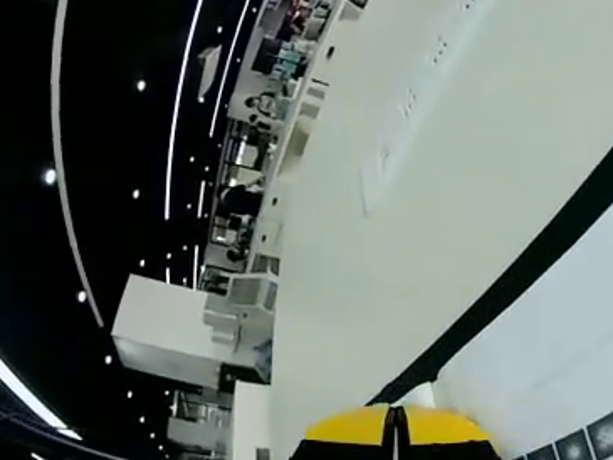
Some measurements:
relative depth the point at (x=566, y=34) wrt the point at (x=571, y=398) ... 3.6 cm
greater camera distance (the point at (x=230, y=47), the point at (x=405, y=57)) ... The point at (x=230, y=47)
the point at (x=141, y=304) distance to camera ... 423.8 cm
